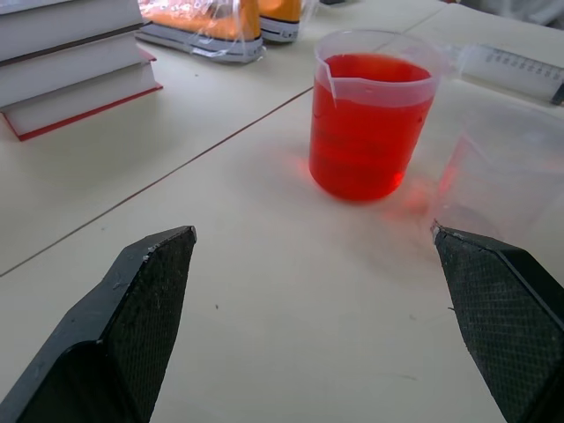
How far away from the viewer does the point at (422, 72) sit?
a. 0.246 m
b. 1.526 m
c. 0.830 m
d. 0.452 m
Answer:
a.
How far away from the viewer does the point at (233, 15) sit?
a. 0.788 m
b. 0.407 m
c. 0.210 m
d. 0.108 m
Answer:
b.
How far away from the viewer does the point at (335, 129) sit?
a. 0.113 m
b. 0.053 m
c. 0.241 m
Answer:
c.
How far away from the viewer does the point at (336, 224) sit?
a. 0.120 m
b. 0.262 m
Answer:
b.
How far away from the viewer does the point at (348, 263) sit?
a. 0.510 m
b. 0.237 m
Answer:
b.
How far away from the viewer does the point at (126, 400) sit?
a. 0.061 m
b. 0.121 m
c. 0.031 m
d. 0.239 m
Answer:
a.
